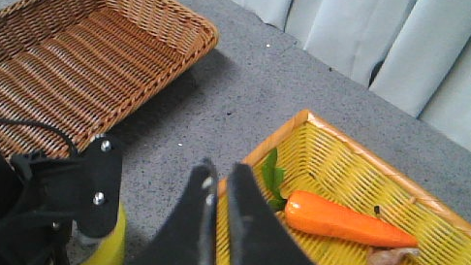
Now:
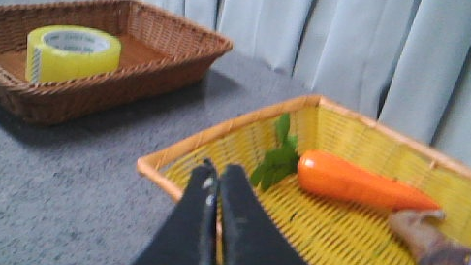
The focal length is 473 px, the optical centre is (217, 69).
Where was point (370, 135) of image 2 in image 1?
[357, 159]
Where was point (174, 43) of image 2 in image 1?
[157, 20]
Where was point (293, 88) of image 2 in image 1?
[285, 51]
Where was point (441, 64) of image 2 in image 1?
[437, 52]
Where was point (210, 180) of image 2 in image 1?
on the gripper
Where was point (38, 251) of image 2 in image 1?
out of view
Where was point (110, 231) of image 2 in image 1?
out of view
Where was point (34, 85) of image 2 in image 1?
hidden
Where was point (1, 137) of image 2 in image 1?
hidden
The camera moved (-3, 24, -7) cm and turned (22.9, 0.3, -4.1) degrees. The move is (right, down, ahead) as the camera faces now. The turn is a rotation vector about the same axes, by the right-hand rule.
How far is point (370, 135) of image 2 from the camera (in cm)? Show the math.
In image 1: (357, 159)
Lens distortion: small
With the camera's turn undone = (357, 159) rotated by (-22.9, -0.3, 4.1) degrees = (364, 396)
Shift in y = 396 − 135 = 261 px
Pixels from centre = 396 − 69 = 327 px
Depth = (focal length × move down − pixels from centre × move ahead) / shift = (473 × 24 − 327 × (-7)) / 261 = (11352 − (-2289)) / 261 = 13641 / 261 = 52.3 cm
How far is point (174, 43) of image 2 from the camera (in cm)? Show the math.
In image 1: (157, 20)
Lens distortion: small
With the camera's turn undone = (157, 20) rotated by (-22.9, -0.3, 4.1) degrees = (149, 209)
Shift in y = 209 − 43 = 166 px
Pixels from centre = 209 − 69 = 140 px
Depth = (focal length × move down − pixels from centre × move ahead) / shift = (473 × 24 − 140 × (-7)) / 166 = (11352 − (-980)) / 166 = 12332 / 166 = 74.3 cm
